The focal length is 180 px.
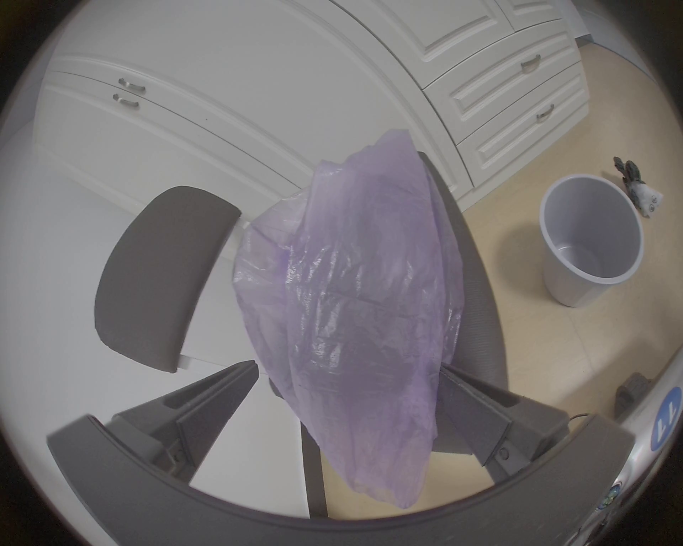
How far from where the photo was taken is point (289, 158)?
40.7 cm

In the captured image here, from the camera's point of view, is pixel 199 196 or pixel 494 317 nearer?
pixel 494 317

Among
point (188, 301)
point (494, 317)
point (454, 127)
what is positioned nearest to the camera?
point (494, 317)

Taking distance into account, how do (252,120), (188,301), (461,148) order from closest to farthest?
1. (188,301)
2. (252,120)
3. (461,148)

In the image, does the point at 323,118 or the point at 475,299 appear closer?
the point at 475,299

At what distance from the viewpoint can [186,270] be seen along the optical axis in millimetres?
284

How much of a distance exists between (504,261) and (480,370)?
527mm

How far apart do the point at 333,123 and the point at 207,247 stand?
1.286 feet

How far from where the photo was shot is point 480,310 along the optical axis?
120mm

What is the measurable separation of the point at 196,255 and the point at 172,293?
8.8 centimetres

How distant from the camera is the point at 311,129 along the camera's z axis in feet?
1.185

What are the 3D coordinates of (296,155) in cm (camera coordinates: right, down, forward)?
(-11.2, -29.6, 40.6)

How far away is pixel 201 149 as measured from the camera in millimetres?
339

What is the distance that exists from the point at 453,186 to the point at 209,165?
2.354ft

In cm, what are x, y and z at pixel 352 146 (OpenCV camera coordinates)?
(2.8, -31.8, 40.4)

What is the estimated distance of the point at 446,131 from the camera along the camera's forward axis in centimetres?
37.1

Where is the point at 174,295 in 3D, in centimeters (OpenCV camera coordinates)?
(-29.4, 3.8, 25.5)

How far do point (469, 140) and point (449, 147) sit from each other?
71 mm

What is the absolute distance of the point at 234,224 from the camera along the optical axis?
41.3 centimetres

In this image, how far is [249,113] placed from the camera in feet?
1.005

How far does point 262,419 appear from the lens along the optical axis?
0.581 m

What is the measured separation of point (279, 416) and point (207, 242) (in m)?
0.727

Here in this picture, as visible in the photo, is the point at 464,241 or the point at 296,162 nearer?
the point at 464,241
